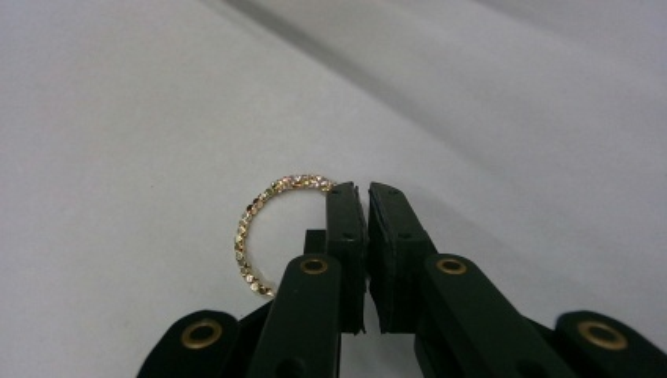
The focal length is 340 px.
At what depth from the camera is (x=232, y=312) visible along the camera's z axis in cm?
10.7

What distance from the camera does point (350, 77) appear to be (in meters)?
0.144

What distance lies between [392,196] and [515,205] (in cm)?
4.9

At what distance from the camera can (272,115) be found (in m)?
0.140

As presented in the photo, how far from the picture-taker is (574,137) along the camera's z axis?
120mm

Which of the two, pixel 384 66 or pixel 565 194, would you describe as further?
pixel 384 66

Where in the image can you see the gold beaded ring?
[271, 229]

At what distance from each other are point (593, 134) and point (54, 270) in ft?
0.650

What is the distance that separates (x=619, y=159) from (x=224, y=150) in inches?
5.56

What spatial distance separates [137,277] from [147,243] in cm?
1.2

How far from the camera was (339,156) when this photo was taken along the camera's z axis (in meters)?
0.128

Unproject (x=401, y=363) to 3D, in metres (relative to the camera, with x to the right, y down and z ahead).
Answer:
(0.019, 0.048, 0.094)

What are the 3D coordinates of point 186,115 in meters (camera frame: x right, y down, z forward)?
(-0.063, -0.031, 0.146)

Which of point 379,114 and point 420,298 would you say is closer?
point 420,298

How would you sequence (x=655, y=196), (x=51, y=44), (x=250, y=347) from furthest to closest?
1. (x=51, y=44)
2. (x=655, y=196)
3. (x=250, y=347)

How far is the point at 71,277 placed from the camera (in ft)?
0.393

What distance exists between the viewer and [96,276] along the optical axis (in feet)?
0.391

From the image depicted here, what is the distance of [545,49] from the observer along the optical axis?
138 millimetres
